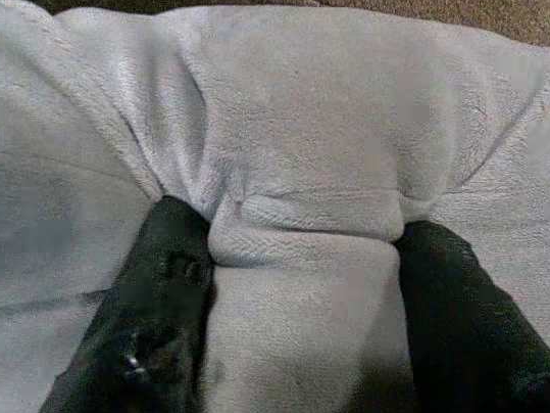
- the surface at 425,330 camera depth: 3 in
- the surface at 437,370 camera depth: 3 in
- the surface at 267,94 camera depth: 3 in
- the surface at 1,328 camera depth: 3 in
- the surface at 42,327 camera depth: 3 in
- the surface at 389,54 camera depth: 3 in
